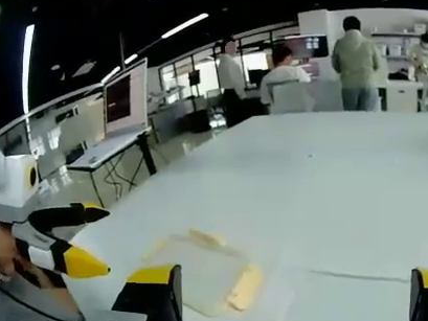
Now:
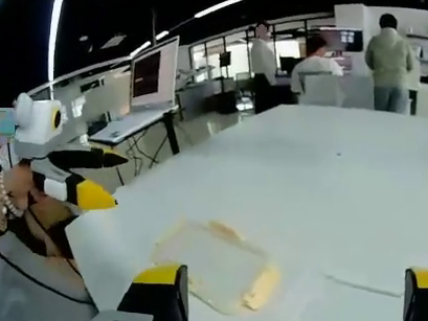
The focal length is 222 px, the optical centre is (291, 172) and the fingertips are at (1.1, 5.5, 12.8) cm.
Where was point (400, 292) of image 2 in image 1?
[384, 276]
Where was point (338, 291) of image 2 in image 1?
[321, 282]
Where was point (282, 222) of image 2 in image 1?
[259, 225]
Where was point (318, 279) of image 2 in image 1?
[300, 273]
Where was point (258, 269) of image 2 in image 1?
[240, 270]
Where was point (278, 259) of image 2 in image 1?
[259, 259]
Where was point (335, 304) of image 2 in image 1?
[320, 295]
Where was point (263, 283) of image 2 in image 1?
[245, 283]
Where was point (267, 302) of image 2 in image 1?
[251, 301]
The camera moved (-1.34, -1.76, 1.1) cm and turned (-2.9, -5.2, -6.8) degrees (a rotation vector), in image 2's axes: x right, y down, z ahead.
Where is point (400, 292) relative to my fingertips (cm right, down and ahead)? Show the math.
Same point in image 1: (384, 276)
Lens distortion: too large to triangulate
Depth ≈ 21.3 cm
Right of the camera ≈ 12.9 cm
Down from the camera ≈ 14.2 cm
From the fingertips = (right, down, depth) − fingertips = (12.9, 14.2, 21.3) − (1.1, 5.5, 12.8) = (11.8, 8.7, 8.5) cm
Between the fingers? no
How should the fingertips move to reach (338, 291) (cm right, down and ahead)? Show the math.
Same point in image 1: (321, 282)
Lens distortion: too large to triangulate
Depth ≈ 23.0 cm
Right of the camera ≈ 5.5 cm
Down from the camera ≈ 13.9 cm
From the fingertips = (right, down, depth) − fingertips = (5.5, 13.9, 23.0) − (1.1, 5.5, 12.8) = (4.4, 8.4, 10.2) cm
Between the fingers? no
